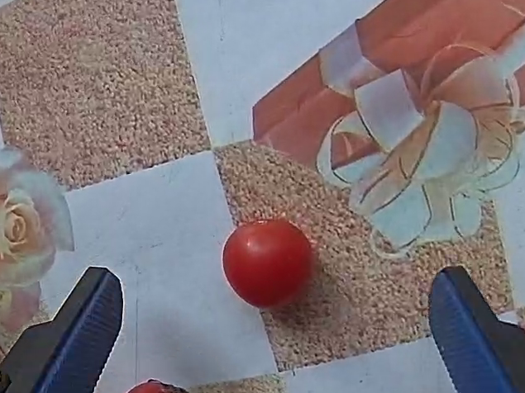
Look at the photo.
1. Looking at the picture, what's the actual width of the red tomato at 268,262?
2.2 centimeters
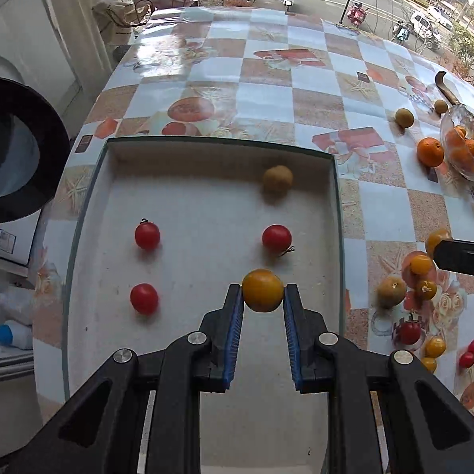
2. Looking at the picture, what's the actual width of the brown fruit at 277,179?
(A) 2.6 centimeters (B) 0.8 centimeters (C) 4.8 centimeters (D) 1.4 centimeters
(A)
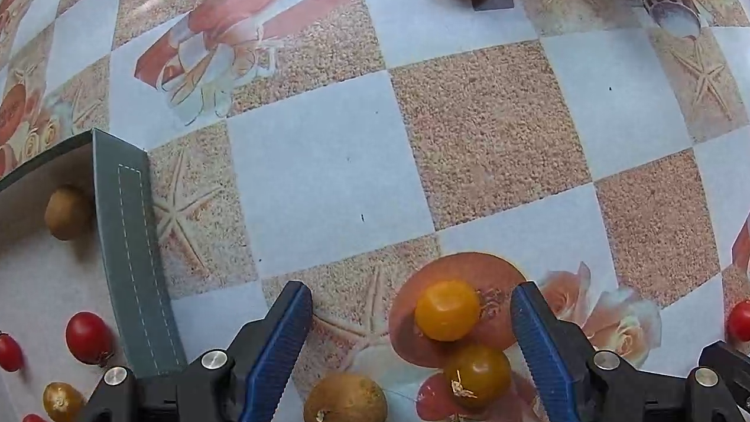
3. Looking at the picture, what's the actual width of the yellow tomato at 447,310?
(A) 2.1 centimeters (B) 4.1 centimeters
(A)
